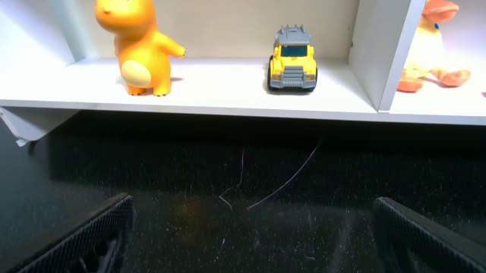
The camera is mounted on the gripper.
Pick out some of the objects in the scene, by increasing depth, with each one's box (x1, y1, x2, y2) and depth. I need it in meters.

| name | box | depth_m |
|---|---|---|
| orange dinosaur figurine | [95, 0, 185, 96] | 0.306 |
| yellow toy truck | [267, 25, 317, 92] | 0.307 |
| orange plush duck | [398, 0, 471, 93] | 0.318 |

